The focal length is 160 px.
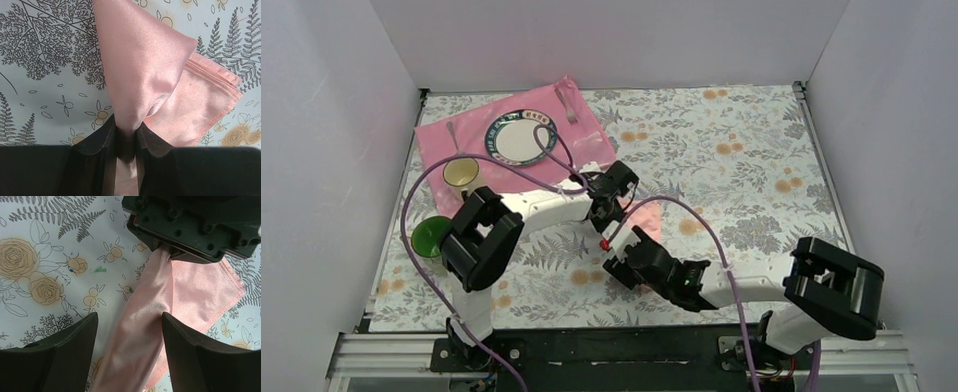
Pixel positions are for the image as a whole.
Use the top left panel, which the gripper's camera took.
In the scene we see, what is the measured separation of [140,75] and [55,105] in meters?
0.076

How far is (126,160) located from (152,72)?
0.258ft

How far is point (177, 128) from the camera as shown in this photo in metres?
0.186

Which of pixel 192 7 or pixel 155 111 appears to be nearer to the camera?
pixel 192 7

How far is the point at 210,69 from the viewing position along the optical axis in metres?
0.158

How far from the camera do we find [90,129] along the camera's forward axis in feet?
0.512

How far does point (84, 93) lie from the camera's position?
0.137 m

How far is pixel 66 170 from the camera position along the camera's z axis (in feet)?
0.103

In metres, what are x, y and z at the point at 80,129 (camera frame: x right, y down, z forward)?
(-0.045, 0.029, 0.153)

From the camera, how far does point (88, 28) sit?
114 millimetres

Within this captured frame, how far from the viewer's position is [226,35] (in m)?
0.145

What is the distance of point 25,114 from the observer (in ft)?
0.434

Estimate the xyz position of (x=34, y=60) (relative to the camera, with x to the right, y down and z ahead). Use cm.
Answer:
(-6.7, -2.8, 11.5)

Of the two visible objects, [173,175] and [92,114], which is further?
[92,114]

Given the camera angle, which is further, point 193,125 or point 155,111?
point 193,125

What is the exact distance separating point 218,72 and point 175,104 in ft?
0.180

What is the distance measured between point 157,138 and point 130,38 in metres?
0.075

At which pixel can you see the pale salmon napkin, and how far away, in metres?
(155,69), 0.134 metres
